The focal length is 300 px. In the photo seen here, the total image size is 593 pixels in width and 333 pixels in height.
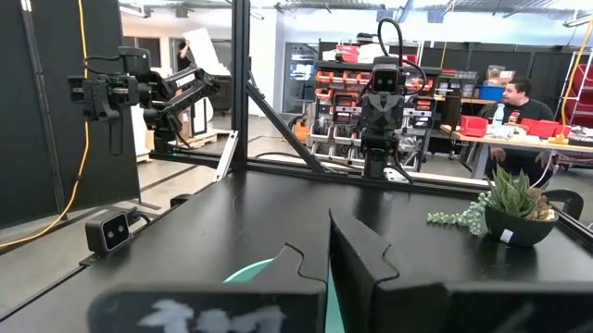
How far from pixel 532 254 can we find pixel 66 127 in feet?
8.034

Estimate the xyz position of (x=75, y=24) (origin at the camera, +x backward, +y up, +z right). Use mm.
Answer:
(-1859, 903, -1396)

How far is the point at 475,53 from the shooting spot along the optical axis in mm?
3554

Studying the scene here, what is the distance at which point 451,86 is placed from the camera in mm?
2441

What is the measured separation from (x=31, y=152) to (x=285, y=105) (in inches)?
137.27

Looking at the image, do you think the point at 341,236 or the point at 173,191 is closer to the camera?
the point at 341,236

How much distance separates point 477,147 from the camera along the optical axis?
2.535 m

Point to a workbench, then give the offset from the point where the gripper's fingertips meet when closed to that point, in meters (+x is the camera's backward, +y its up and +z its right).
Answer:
(518, 139), offset (-1.941, 0.218, 1.516)

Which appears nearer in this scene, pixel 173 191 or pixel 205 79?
pixel 205 79

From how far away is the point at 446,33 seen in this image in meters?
3.949

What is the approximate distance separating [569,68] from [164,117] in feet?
14.201

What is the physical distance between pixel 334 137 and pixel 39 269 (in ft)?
6.707

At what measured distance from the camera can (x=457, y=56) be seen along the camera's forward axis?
3609mm

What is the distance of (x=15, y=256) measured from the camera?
1765mm

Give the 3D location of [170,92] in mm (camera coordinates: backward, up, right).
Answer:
(-857, 219, -365)

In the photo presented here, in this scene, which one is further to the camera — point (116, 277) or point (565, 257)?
point (565, 257)

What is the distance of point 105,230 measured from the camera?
1.302ft

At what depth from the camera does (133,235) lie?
45.8 cm
